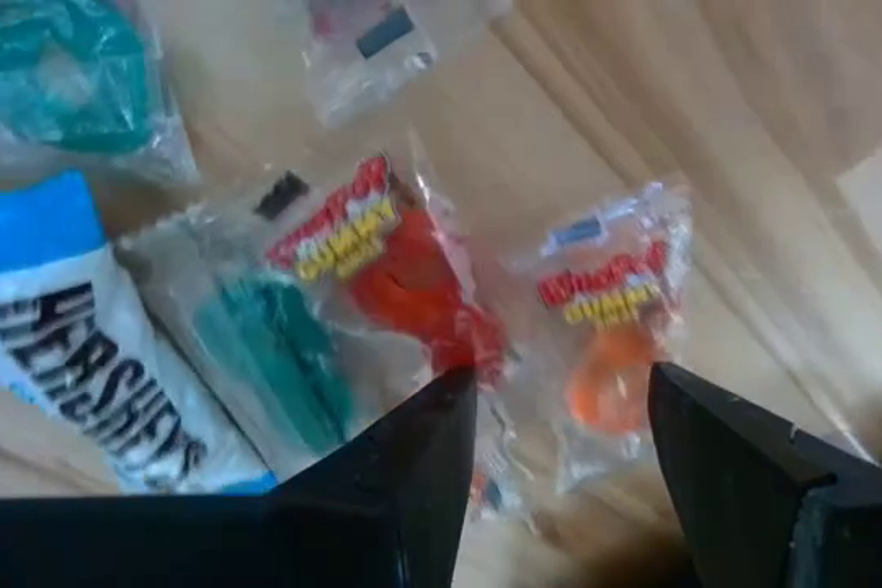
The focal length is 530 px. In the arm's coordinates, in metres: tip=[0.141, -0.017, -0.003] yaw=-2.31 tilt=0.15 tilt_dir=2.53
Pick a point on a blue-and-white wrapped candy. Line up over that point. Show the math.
Blue-and-white wrapped candy: at (77, 329)
Where the gripper would land: (565, 346)
Gap right in the image ≈ -0.085 m
Gap up in the image ≈ 0.021 m
Image right, in the arm's axes = (cos(yaw), sin(yaw)) = (cos(-2.31), sin(-2.31)) = (-0.674, -0.739)
Image up, in the arm's axes = (-sin(yaw), cos(yaw)) = (0.739, -0.674)
Move = gap right * image right + gap up * image up = -0.085 * (-0.674, -0.739) + 0.021 * (0.739, -0.674) = (0.073, 0.049) m
New position = tip + move = (0.141, -0.017) + (0.073, 0.049) = (0.214, 0.032) m
Length of the move = sqrt(0.073^2 + 0.049^2) = 0.088 m
Lined up to begin with (within 0.02 m)? 0.088 >= 0.02, so no
